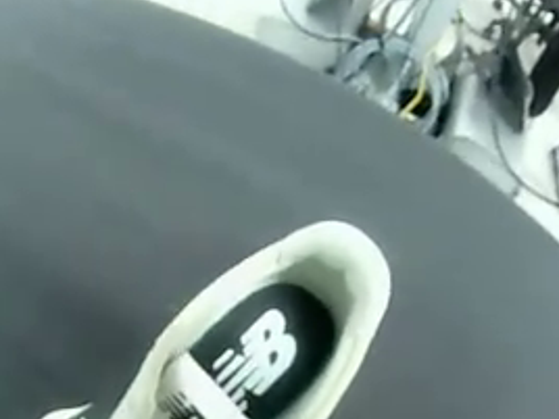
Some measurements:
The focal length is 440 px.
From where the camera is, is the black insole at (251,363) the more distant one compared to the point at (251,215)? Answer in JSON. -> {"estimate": false}
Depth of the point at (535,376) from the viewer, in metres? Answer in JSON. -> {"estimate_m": 0.29}
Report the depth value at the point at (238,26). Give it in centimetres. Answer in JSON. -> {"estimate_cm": 148}
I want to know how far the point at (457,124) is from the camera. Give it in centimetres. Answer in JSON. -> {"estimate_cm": 103}
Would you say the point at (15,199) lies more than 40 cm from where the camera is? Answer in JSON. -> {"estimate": false}
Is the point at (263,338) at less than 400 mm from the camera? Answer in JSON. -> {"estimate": true}
